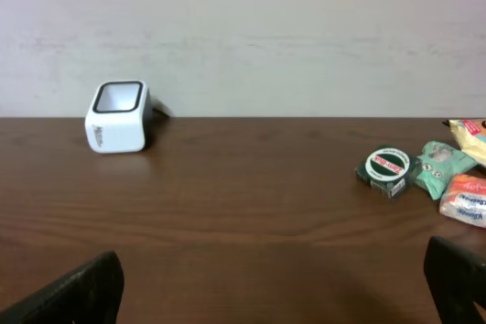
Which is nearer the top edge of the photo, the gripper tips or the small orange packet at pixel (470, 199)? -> The small orange packet at pixel (470, 199)
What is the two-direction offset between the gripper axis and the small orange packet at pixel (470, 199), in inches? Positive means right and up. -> 9.3, -4.3
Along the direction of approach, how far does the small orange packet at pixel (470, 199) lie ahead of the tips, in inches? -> 8.8
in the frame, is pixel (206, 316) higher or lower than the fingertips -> Lower
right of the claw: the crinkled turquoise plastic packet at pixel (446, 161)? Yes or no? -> Yes
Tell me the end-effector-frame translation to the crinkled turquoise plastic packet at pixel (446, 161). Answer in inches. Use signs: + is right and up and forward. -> 9.8, -3.8, 12.0
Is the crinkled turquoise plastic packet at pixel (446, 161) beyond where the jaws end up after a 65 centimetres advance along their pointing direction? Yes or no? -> No
